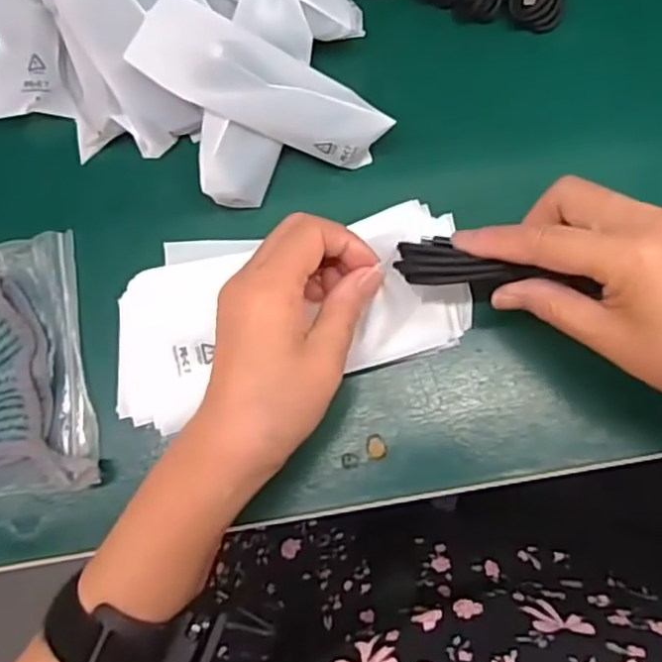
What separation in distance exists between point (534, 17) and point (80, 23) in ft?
0.932

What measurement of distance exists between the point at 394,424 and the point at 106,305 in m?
0.186

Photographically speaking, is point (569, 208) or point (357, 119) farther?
point (357, 119)

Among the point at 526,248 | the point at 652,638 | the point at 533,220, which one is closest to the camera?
the point at 652,638

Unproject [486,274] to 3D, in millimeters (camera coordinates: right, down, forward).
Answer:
(76, -29, 330)

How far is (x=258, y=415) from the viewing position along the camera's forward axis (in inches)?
11.97

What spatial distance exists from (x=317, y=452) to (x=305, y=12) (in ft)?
0.849

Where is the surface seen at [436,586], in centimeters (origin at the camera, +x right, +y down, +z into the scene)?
(5.6, 13.0, 38.7)

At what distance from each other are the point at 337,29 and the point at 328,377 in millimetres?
212

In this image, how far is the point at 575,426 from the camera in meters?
0.387

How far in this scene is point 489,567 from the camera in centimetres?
39.2

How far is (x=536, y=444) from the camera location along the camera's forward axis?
0.384 metres

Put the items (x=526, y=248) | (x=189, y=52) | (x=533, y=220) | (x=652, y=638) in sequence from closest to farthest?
(x=652, y=638)
(x=526, y=248)
(x=533, y=220)
(x=189, y=52)

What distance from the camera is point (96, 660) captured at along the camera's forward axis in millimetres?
315

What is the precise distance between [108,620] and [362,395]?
16.0 centimetres

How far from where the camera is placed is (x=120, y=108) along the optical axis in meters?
0.402

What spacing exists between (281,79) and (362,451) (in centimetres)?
21.7

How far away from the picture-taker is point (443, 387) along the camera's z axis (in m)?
0.392

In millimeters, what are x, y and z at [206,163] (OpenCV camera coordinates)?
(-70, -96, 375)

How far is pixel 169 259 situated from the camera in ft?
1.353

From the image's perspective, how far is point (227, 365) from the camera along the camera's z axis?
31.3cm

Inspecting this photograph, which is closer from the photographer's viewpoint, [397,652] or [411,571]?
[397,652]
